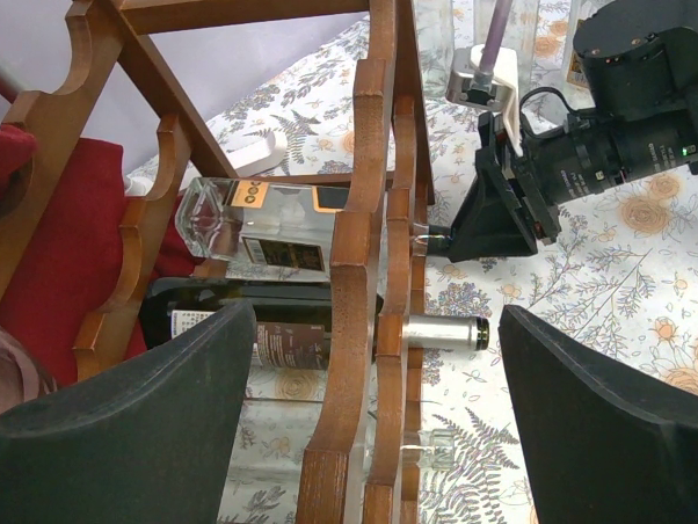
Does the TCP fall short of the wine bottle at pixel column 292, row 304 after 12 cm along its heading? yes
